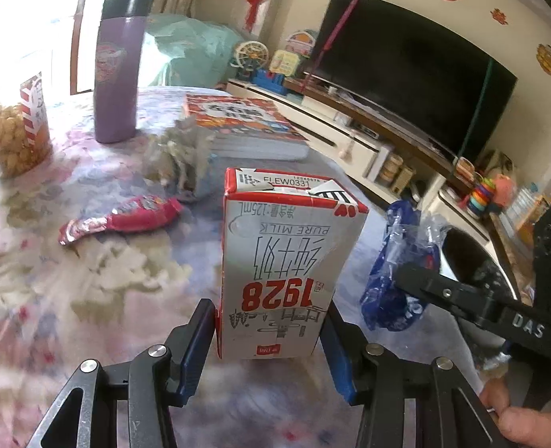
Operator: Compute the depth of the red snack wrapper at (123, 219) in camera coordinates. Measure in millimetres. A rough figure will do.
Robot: Around 149 millimeters
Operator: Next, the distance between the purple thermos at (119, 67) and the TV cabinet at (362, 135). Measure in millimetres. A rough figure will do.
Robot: Around 1263 millimeters
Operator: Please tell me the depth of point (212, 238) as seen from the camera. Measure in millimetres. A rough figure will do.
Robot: Around 173 millimeters
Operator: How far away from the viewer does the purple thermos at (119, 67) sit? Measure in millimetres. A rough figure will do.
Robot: Around 183 millimeters
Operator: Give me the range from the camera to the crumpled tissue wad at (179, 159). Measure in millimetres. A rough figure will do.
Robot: Around 169 millimeters
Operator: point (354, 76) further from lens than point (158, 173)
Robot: Yes
